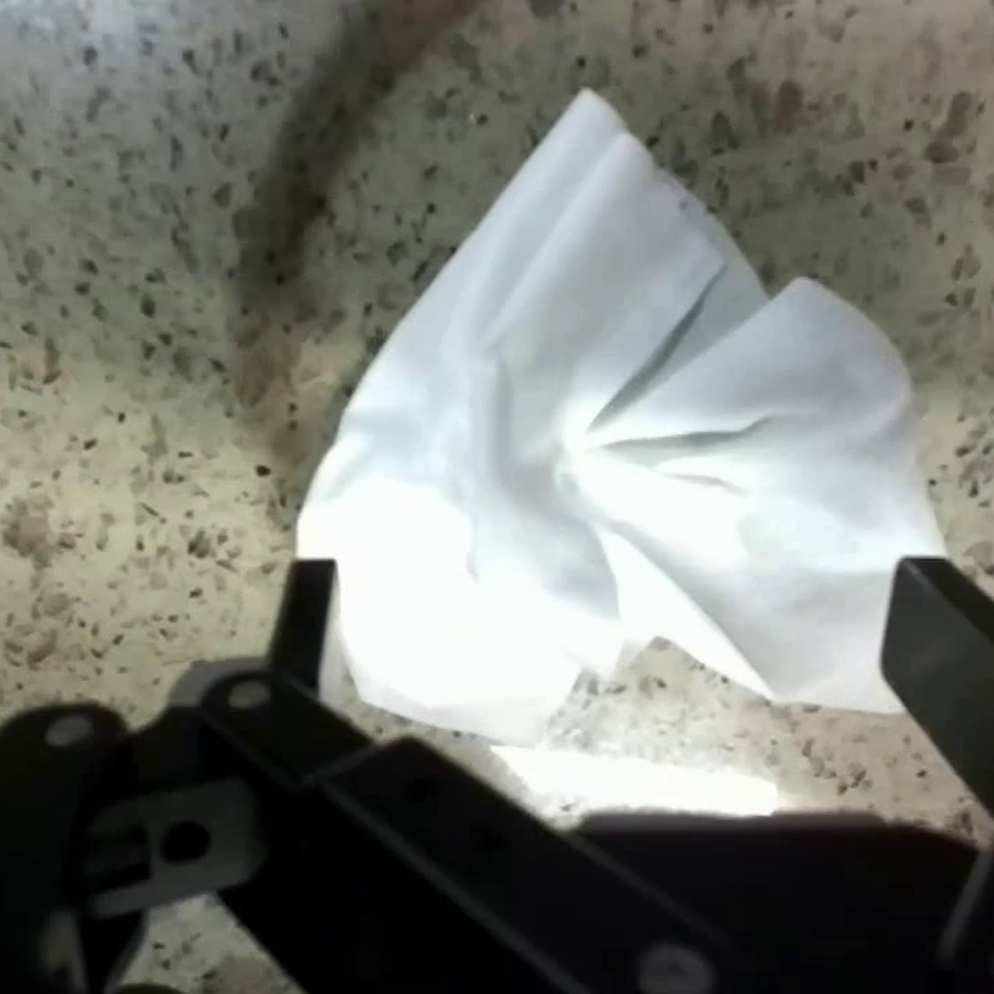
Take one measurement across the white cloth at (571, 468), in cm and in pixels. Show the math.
Actual size ≈ 12.2 cm
Endpoints: (394, 330), (880, 708)
Size in pixels = sqrt((880 - 394)^2 + (708 - 330)^2) = 616 px
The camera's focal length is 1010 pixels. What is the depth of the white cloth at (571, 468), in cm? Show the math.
Distance from the camera = focal length * actual size / size in pixels = 1010 * 12.2 / 616 = 20.0 cm
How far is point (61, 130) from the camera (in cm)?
19.5
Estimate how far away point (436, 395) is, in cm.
19.0
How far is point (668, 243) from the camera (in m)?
0.186
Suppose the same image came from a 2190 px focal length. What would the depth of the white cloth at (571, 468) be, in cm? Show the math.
Distance from the camera = focal length * actual size / size in pixels = 2190 * 12.2 / 616 = 43.4 cm
